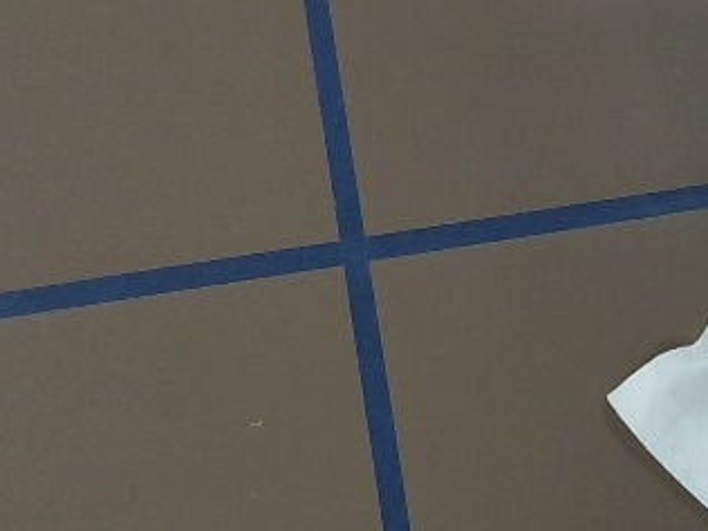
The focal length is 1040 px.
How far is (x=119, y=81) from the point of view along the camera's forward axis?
0.429m

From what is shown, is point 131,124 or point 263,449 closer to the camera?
point 263,449

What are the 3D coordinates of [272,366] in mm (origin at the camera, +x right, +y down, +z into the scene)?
(-31, 38, 403)

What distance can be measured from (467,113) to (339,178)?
0.058m

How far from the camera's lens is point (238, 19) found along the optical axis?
1.420 ft

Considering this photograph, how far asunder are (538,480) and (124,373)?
0.530 feet

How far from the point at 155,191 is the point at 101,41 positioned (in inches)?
2.65

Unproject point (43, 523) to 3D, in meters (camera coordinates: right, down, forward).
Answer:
(-0.112, 0.094, 0.394)

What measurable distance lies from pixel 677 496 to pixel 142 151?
0.248m

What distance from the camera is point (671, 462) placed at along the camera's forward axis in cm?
38.7

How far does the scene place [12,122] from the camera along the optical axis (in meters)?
0.427

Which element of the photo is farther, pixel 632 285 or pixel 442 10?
pixel 442 10

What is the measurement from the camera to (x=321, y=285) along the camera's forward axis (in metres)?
0.409

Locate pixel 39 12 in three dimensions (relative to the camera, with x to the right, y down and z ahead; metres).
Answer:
(-0.126, -0.103, 0.437)

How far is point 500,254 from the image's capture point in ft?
1.341

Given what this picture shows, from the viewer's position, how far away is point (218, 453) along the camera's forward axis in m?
0.397

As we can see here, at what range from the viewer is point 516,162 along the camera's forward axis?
0.416 meters

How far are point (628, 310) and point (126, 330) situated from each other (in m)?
0.194

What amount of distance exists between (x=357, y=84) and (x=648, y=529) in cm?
20.9

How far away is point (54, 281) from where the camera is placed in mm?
413
